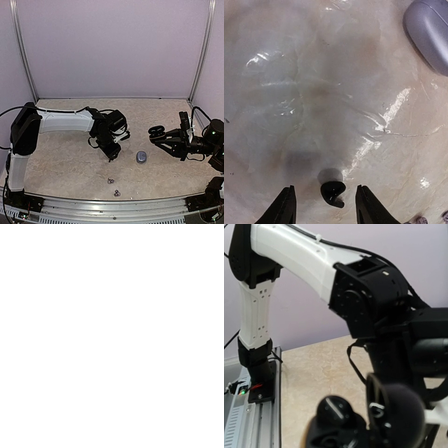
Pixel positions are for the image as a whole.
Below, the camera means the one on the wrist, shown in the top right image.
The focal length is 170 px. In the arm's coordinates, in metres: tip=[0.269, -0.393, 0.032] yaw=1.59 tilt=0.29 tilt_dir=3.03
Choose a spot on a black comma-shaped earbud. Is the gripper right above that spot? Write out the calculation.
Black comma-shaped earbud: at (332, 191)
Where the gripper would land: (323, 174)
Error right in the image ≈ 0.007 m
Error up in the image ≈ -0.014 m
Image right, in the arm's axes = (cos(yaw), sin(yaw)) = (cos(1.59), sin(1.59)) = (-0.019, 1.000)
Image up, in the arm's axes = (-sin(yaw), cos(yaw)) = (-1.000, -0.019)
Move = error right · image right + error up · image up = 0.007 · (-0.019, 1.000) + (-0.014) · (-1.000, -0.019) = (0.014, 0.007) m
New position = tip + move = (0.269, -0.393) + (0.014, 0.007) = (0.283, -0.386) m
Length of the move = √(0.014² + 0.007²) = 0.016 m
Lined up (within 0.02 m)? 0.016 < 0.02, so yes
